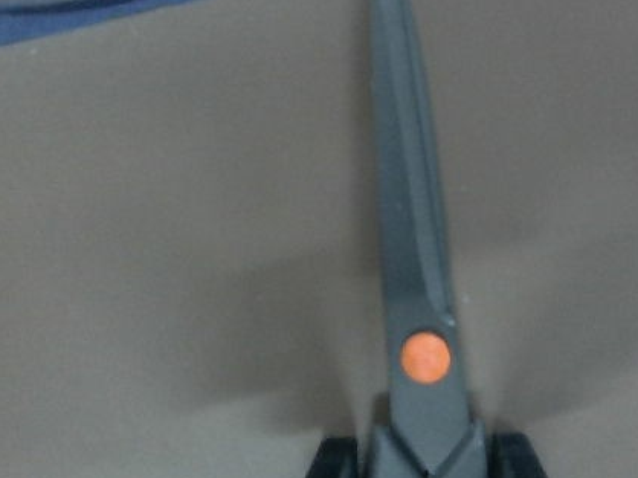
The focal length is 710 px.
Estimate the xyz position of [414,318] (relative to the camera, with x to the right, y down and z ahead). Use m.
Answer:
(0.020, 0.016, 0.145)

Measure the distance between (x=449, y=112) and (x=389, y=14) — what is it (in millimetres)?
23

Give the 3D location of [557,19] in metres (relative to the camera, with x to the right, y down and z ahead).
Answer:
(0.048, -0.044, 0.139)

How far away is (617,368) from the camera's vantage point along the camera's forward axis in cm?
14.9

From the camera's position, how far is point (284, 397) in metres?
0.151

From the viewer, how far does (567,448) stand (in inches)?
5.98

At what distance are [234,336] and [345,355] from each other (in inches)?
0.92

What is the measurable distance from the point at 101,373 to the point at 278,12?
0.082 metres

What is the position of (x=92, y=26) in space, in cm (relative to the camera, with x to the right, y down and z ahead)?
(-4.4, -4.1, 14.1)

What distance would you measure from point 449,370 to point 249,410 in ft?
0.140

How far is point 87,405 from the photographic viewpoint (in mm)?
152

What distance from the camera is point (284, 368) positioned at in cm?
15.0

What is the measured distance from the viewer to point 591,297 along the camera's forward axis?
147mm

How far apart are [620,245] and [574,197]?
0.014m

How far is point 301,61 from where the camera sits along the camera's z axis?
14.1 cm

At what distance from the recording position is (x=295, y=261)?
0.481ft

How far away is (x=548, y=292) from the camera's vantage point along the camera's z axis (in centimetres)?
14.7

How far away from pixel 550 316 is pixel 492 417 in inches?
0.99
